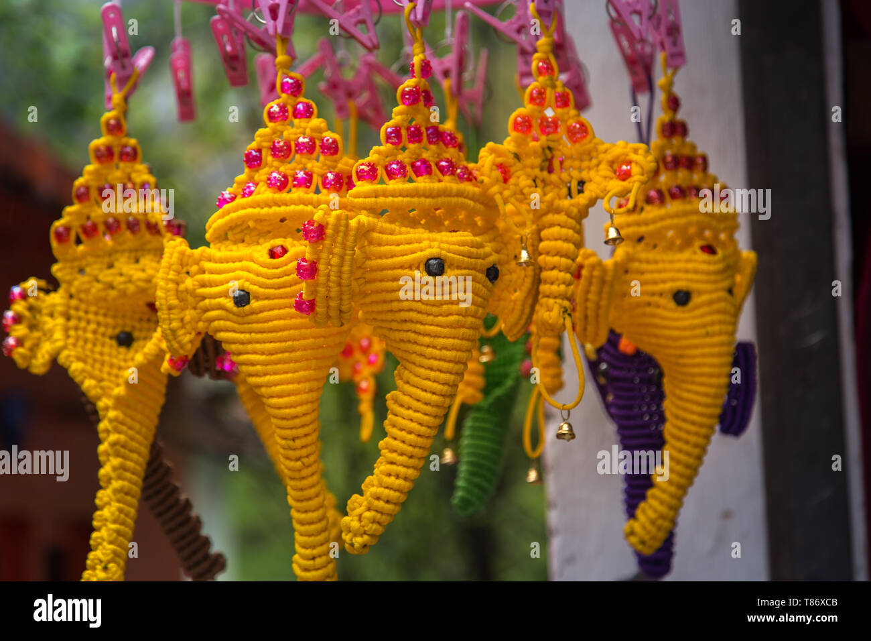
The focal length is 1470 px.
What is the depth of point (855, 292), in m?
1.10
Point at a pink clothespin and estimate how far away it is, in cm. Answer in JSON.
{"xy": [182, 78], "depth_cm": 93.6}
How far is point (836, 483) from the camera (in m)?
1.07
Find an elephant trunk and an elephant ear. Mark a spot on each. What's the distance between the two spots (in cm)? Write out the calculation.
Elephant trunk: at (684, 432), depth ≈ 85.3 cm
Elephant ear: at (177, 298), depth ≈ 78.0 cm
Gap across the image ≈ 29.1 cm
Depth gap = 85.3 - 78.0 = 7.3 cm
Total distance = √(gap across the image² + depth gap²) = √(29.1² + 7.3²) = 30.0 cm
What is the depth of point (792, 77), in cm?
105.7
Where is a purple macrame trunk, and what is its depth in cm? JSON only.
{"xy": [649, 418], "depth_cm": 90.1}
